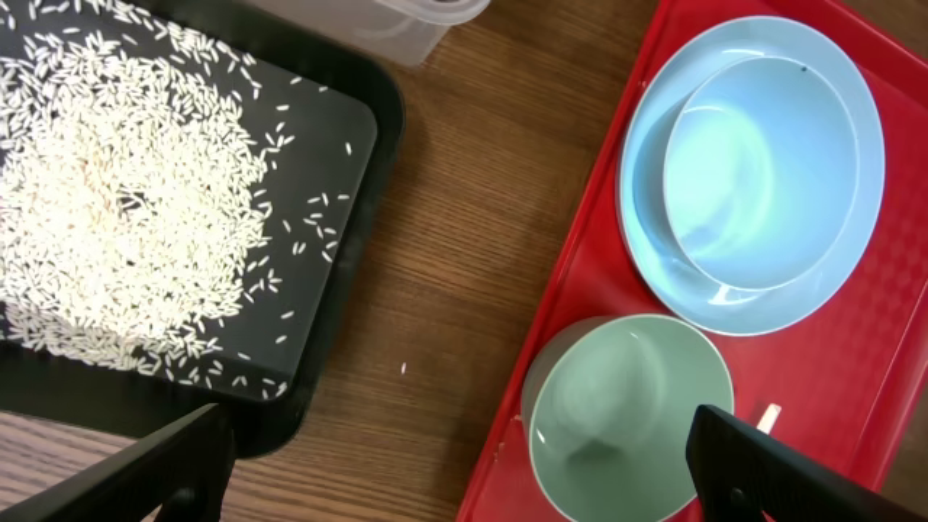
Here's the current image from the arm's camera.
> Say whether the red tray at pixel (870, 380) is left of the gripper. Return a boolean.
false
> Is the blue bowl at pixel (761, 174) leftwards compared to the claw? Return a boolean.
false
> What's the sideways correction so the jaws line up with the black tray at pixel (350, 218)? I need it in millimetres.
left by 58
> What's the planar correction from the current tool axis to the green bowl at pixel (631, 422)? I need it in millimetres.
right by 105 and down by 147
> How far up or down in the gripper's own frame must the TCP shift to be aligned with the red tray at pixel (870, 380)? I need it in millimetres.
down by 155
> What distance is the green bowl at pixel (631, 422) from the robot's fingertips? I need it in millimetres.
235
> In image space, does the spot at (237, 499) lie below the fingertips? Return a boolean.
true
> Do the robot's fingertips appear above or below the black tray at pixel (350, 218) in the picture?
below
